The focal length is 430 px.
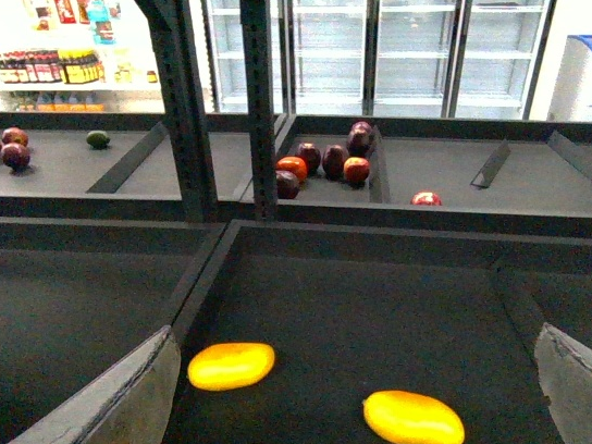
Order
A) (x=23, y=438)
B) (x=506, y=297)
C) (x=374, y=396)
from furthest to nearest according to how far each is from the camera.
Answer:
(x=506, y=297) → (x=374, y=396) → (x=23, y=438)

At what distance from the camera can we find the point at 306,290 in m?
0.81

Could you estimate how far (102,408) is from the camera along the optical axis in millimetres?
72

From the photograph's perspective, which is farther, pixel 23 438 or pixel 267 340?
pixel 267 340

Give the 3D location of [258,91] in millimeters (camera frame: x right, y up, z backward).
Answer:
(-68, 237, -804)

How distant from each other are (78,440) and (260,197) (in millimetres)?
823

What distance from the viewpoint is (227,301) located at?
78.1 cm

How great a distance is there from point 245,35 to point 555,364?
0.78 meters

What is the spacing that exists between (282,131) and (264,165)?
584 millimetres

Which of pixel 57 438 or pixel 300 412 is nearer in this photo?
pixel 57 438

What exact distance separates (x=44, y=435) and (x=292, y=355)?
608 millimetres

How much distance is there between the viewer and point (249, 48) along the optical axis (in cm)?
77.3

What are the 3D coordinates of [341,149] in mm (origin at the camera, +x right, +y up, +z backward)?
(130, 206, -1245)

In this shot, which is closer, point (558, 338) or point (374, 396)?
point (558, 338)

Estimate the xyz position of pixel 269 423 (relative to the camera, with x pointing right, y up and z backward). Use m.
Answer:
(-0.034, -0.259, -0.545)

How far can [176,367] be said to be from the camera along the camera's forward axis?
0.334 ft

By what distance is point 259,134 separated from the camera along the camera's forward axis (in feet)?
2.74

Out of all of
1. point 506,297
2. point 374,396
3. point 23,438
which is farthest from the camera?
point 506,297

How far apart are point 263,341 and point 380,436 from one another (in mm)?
235

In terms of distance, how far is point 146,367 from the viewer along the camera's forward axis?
0.08 meters

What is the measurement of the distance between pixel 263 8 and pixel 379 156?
25.87 inches

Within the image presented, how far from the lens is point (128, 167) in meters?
1.33

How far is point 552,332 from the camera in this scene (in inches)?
3.61
